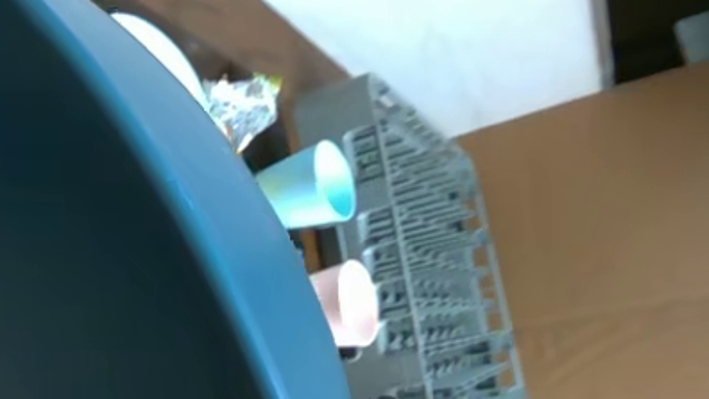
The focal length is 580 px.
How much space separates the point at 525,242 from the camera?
1.126 metres

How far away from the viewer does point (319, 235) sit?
67.1 centimetres

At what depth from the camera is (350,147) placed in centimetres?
66.4

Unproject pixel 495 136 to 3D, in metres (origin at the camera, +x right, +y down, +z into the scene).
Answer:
(0.286, -0.127, 1.194)

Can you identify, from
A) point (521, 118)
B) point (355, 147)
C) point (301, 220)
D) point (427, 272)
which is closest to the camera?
point (301, 220)

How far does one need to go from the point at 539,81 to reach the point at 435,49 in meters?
0.262

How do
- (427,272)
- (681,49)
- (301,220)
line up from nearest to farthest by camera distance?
(301,220), (427,272), (681,49)

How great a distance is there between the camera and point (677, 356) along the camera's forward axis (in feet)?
3.206

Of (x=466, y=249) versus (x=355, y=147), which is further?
(x=466, y=249)

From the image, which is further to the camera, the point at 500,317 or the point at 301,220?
the point at 500,317

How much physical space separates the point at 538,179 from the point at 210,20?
76.2 cm

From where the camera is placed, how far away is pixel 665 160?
3.435 feet

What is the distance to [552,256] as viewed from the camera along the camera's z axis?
3.605 feet

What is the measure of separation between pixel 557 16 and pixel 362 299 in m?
0.556

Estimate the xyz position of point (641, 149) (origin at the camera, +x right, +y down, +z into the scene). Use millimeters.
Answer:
(526, -91, 1067)

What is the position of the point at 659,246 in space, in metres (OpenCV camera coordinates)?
(0.538, 0.082, 1.022)

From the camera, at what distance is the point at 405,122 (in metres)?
0.851

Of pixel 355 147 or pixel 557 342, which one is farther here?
pixel 557 342

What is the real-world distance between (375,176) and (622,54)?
60.3cm

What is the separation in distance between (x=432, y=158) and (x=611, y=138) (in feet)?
1.216

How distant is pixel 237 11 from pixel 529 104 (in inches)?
26.87

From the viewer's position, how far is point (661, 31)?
37.48 inches

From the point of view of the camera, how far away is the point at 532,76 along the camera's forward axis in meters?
1.020
